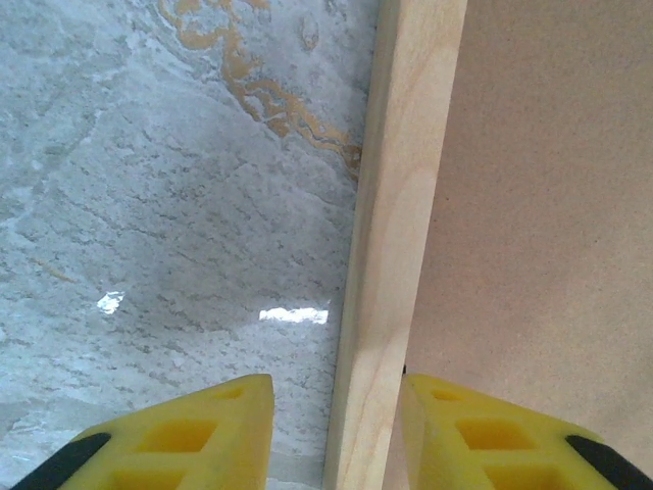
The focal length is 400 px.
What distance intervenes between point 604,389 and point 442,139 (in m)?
0.125

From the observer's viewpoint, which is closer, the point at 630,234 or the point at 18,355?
the point at 18,355

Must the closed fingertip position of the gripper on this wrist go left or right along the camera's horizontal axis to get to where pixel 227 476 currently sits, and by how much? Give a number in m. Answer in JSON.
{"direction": "left", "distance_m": 0.017}

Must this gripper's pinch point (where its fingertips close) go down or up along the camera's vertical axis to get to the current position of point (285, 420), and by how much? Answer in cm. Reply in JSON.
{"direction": "down", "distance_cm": 2.0}

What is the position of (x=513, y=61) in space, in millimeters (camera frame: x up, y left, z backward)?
(49, -48, -105)

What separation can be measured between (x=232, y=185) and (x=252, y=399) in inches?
2.02

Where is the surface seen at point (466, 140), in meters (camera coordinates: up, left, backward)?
(0.029, -0.037, -0.110)

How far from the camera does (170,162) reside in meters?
0.095

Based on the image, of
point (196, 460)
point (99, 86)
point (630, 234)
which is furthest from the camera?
point (630, 234)

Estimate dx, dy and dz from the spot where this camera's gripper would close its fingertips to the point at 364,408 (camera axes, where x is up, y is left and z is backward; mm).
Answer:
(-10, -8, -17)

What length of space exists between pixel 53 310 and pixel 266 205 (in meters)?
0.059

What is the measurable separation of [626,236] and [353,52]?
0.349ft

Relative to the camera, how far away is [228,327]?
0.366 feet

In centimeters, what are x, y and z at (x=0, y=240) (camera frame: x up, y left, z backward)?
(0.1, 7.6, -9.1)

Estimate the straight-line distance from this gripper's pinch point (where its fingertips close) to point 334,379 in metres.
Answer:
0.032

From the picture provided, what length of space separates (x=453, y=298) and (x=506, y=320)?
0.070ft

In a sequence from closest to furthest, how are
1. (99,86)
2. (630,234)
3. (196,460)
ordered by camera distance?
(196,460)
(99,86)
(630,234)

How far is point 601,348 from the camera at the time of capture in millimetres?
142

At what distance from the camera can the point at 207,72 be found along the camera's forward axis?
90mm

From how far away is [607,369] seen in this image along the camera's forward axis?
146 millimetres

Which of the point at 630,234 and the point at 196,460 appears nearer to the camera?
the point at 196,460

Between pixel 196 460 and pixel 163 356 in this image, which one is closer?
pixel 196 460

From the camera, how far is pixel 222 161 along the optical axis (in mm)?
97

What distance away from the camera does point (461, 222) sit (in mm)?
117

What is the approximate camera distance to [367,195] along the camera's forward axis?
0.097 metres

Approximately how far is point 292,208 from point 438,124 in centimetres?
4.2

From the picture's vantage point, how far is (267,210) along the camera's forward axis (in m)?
0.104
